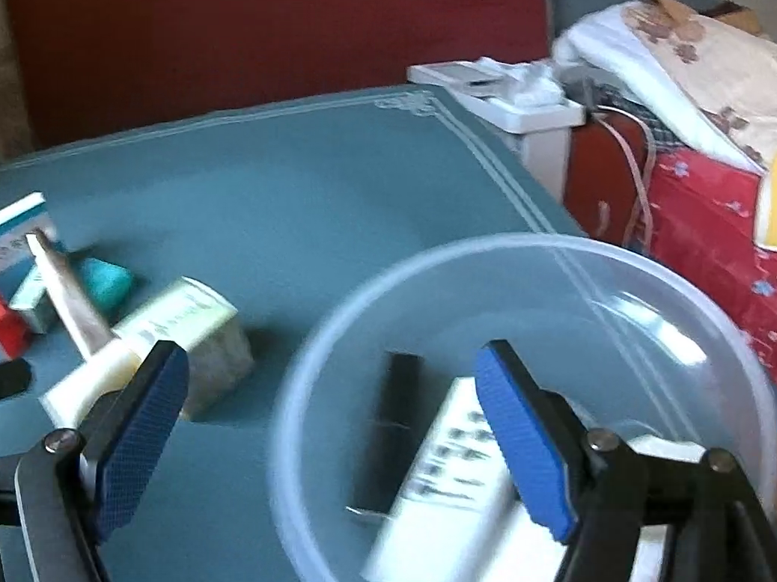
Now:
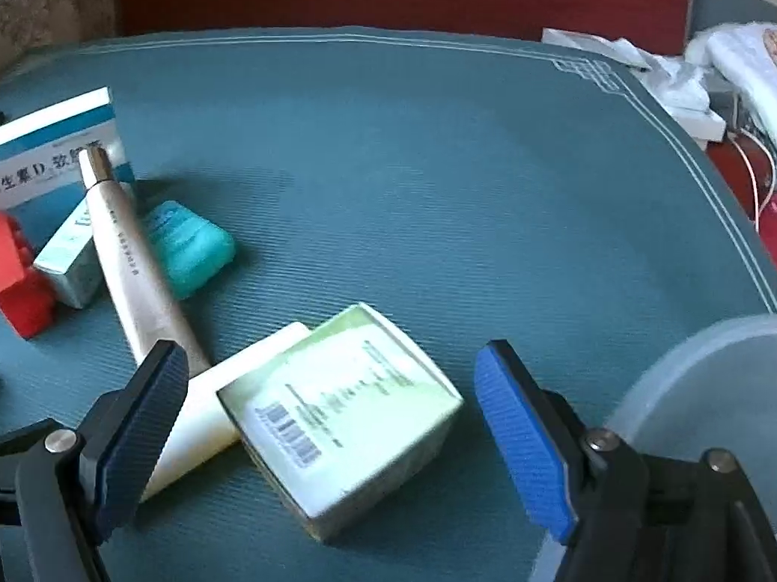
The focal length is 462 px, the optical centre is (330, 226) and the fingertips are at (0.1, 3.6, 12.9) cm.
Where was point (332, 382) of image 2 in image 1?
[169, 315]
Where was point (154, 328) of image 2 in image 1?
[89, 326]
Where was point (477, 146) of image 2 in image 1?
[299, 185]
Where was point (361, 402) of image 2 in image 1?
[183, 319]
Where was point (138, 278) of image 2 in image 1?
[76, 301]
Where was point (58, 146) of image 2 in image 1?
[13, 233]
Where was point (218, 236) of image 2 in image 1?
[122, 272]
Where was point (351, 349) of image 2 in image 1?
[179, 299]
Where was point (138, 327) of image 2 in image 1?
[80, 330]
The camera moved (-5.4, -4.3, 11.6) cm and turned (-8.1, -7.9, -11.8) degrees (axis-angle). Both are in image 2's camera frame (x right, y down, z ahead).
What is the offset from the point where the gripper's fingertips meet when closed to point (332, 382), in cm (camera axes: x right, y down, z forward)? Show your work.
Match in image 1: (169, 315)
Lens distortion: small
Without the rotation = (169, 315) rotated by (8.1, 7.9, 11.8) degrees = (231, 220)
Shift in y = 220 − 382 = -162 px
Pixels from centre = 220 − 226 = -6 px
Depth = (focal length × move down − pixels from centre × move ahead) ÷ shift = (462 × (-4.3) − (-6) × 11.6) ÷ (-162) = (-1986.6 − (-69.6)) ÷ (-162) = -1917 ÷ (-162) = 11.8 cm
Right of the camera ≈ 0.1 cm
Down from the camera ≈ 4.2 cm
From the fingertips = (right, down, depth) − fingertips = (0.1, 4.2, 11.8) − (0.1, 3.6, 12.9) = (0.0, 0.6, -1.1) cm
Between the fingers? yes
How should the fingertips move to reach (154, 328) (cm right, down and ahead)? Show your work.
Match in image 1: (89, 326)
Lens distortion: significant, but it mostly cancels in the depth
Without the rotation = (89, 326) rotated by (8.1, 7.9, 11.8) degrees = (160, 215)
Shift in y = 215 − 328 = -113 px
Pixels from centre = 215 − 226 = -11 px
Depth = (focal length × move down − pixels from centre × move ahead) ÷ shift = (462 × (-4.3) − (-11) × 11.6) ÷ (-113) = (-1986.6 − (-127.6)) ÷ (-113) = -1859 ÷ (-113) = 16.5 cm
Right of the camera ≈ -6.7 cm
Down from the camera ≈ 3.9 cm
From the fingertips = (right, down, depth) − fingertips = (-6.7, 3.9, 16.5) − (0.1, 3.6, 12.9) = (-6.8, 0.3, 3.6) cm
Between the fingers? no
